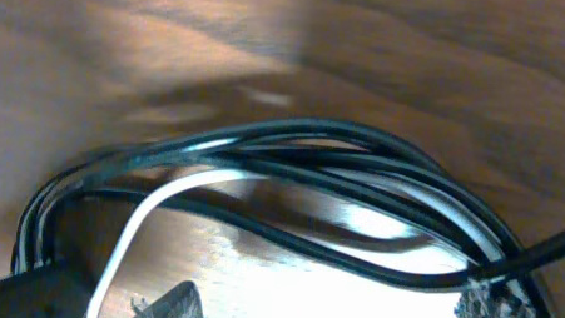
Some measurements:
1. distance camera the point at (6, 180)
0.141 m
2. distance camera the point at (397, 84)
0.085 m
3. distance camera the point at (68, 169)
0.129 m
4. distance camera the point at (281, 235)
0.103 m
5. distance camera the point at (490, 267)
0.082 m
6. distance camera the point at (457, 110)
0.082 m
